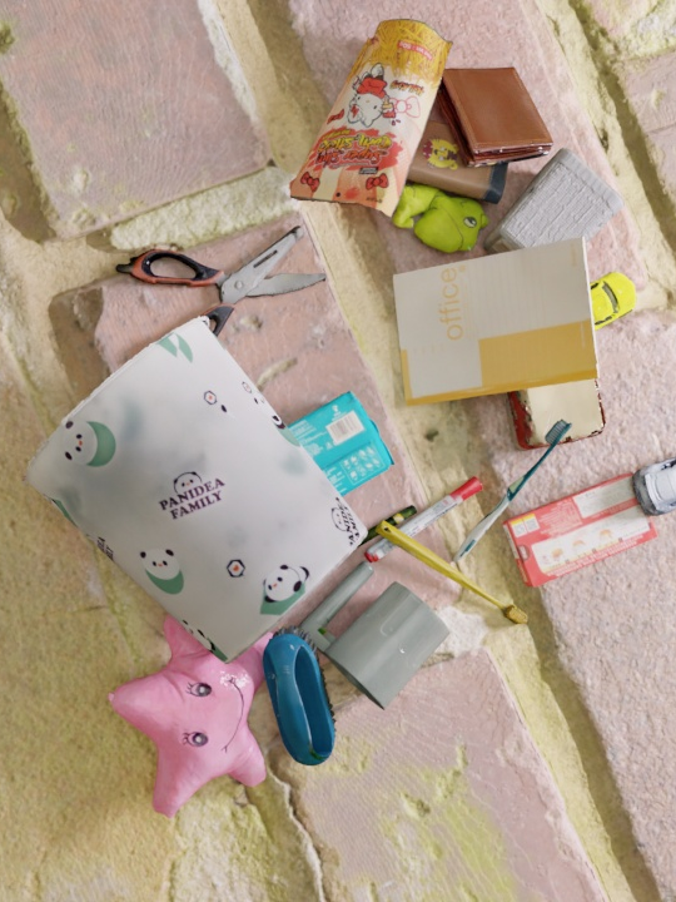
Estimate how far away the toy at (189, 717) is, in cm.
112.1
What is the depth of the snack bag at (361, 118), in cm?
120.8
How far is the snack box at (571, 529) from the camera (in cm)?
122.5
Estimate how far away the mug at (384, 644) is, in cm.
116.4
